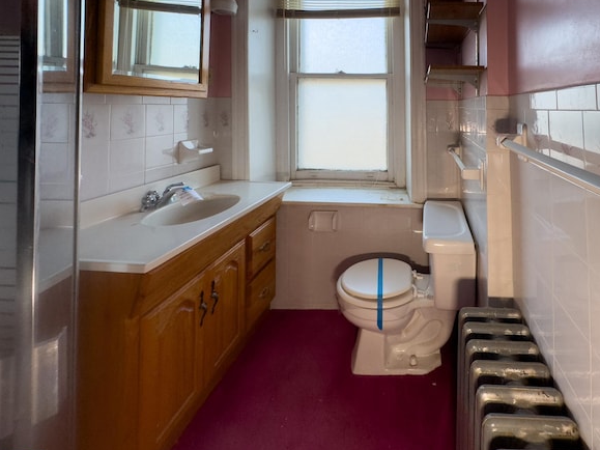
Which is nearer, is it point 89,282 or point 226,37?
point 89,282

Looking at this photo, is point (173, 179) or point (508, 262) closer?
point (508, 262)

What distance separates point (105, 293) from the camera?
4.34 feet

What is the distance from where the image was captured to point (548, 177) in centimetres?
121

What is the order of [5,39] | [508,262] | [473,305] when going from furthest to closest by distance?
[473,305] → [508,262] → [5,39]

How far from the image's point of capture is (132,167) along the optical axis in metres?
2.03

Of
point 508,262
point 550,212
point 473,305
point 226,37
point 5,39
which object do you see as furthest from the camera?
point 226,37

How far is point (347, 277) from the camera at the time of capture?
7.37 ft

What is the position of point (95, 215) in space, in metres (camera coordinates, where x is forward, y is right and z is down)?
(1.78, -0.76, -0.04)

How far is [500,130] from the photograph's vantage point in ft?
5.52

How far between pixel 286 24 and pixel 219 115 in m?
0.85

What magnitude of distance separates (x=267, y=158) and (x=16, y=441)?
2309mm

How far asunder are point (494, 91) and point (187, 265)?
121 cm

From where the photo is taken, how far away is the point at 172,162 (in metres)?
2.37

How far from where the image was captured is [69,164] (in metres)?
1.17

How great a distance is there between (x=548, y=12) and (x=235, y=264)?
1422 mm

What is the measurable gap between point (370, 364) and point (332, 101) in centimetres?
179

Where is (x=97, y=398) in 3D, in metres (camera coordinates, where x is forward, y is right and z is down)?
(1.36, -0.58, 0.49)

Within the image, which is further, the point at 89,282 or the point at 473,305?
the point at 473,305

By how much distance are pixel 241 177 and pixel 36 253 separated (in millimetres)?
1845

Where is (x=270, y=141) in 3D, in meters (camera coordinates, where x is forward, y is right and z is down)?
(3.19, -0.19, -0.55)

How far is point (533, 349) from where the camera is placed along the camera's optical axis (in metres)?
1.26

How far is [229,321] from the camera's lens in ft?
6.68
